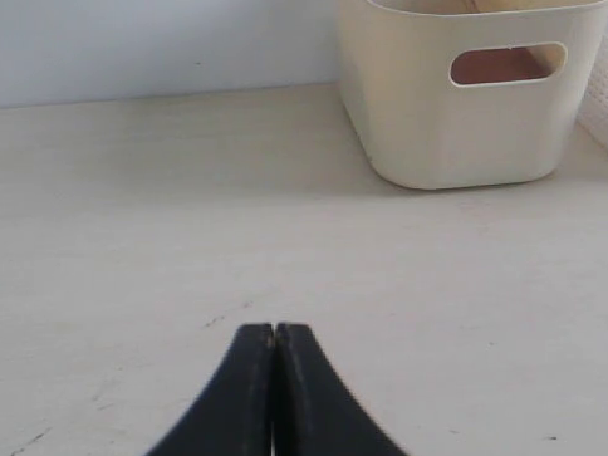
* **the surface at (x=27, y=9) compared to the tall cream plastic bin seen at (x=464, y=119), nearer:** The tall cream plastic bin seen at (x=464, y=119).
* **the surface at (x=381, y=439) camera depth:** 8.0 cm.
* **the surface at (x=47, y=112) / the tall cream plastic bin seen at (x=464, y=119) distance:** 42.9 cm.
